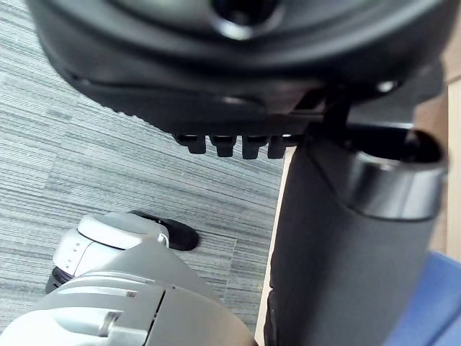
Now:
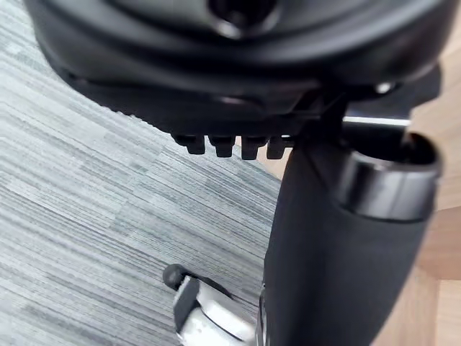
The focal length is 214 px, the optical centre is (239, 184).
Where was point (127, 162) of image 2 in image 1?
[43, 111]
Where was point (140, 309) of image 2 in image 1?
hidden
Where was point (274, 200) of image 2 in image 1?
hidden
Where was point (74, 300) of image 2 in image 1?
[31, 265]
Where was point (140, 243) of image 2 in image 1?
[86, 198]
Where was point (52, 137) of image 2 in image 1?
out of view
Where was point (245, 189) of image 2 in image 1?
hidden
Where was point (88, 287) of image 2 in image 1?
[42, 251]
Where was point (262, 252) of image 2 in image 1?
[221, 187]
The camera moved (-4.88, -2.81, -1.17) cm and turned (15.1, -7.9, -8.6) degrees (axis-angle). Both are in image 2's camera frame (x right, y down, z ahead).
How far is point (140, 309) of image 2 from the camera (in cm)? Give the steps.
In image 1: hidden, so can't triangulate
Depth by eye ≈ 50.8 cm
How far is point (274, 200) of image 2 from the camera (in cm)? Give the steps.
In image 1: hidden, so can't triangulate
Depth by eye ≈ 68.7 cm
